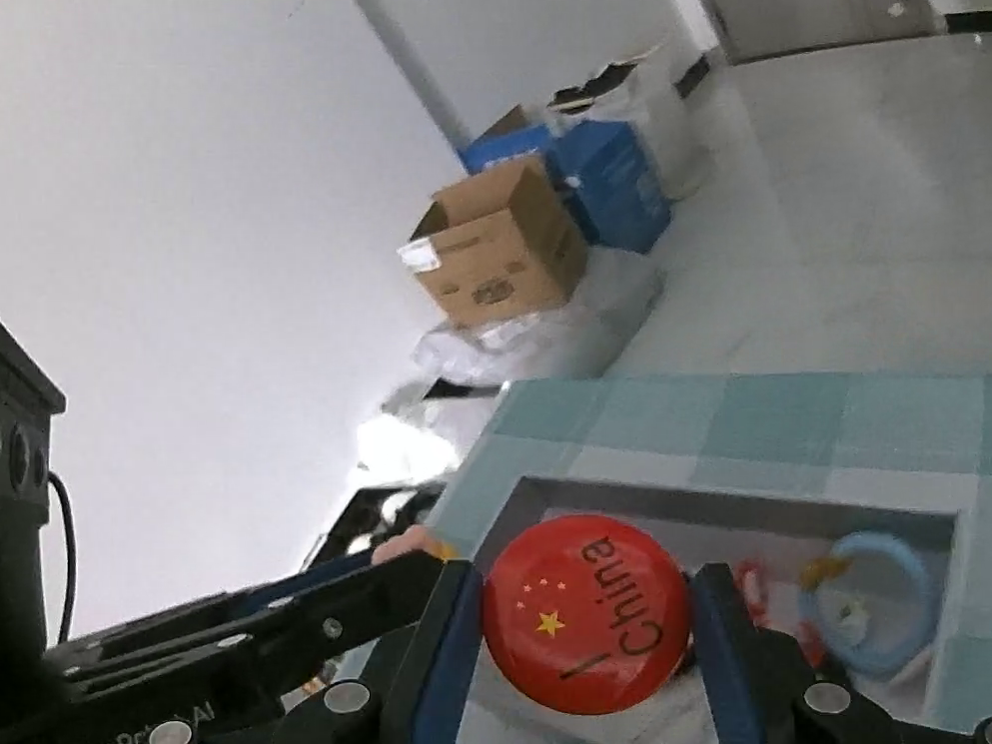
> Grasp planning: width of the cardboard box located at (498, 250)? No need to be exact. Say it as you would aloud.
thirty centimetres
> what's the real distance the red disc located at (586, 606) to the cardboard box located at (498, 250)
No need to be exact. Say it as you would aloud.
ninety-seven centimetres
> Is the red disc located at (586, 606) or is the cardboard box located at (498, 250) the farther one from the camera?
the cardboard box
